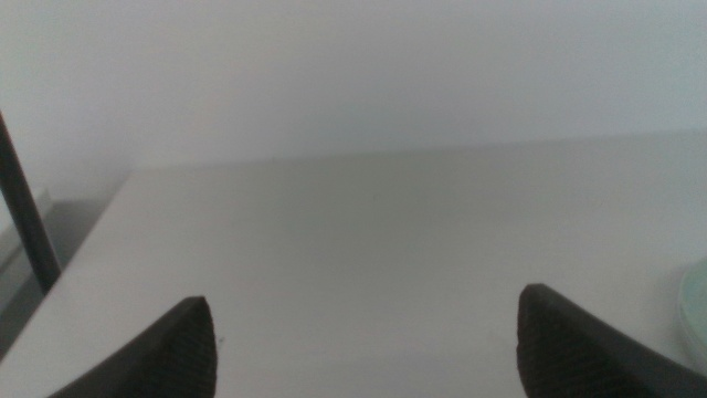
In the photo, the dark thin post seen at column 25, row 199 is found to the left of the gripper.
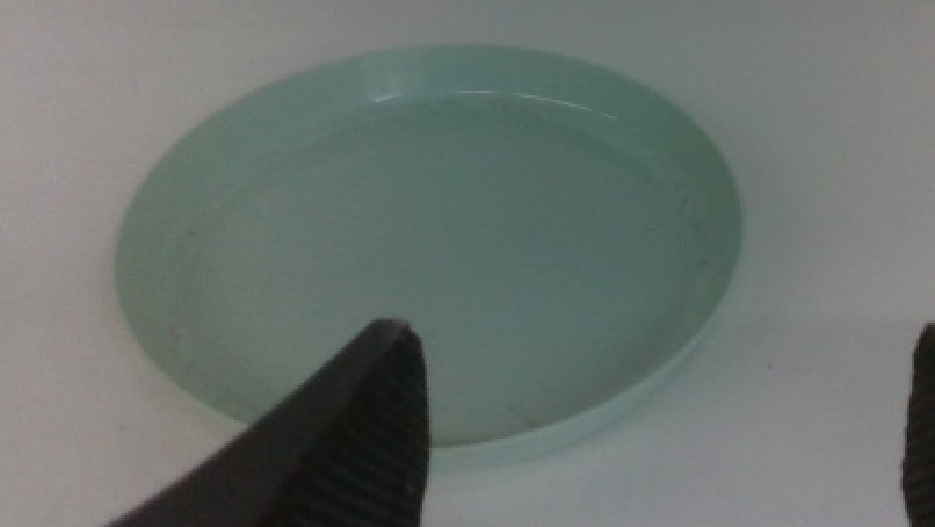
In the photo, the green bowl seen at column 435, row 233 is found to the left of the gripper.
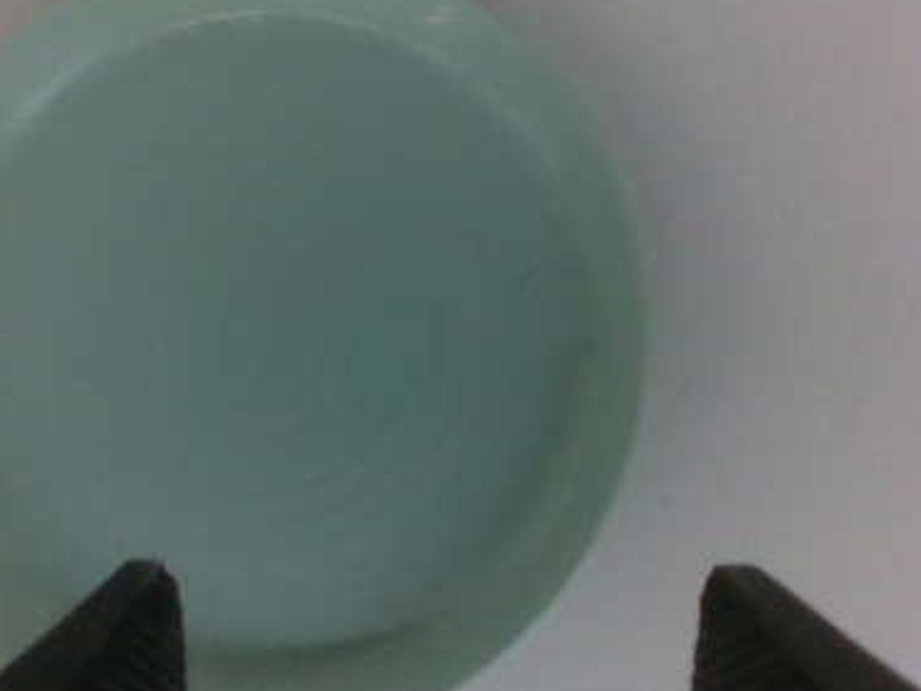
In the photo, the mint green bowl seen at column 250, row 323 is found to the left of the gripper.
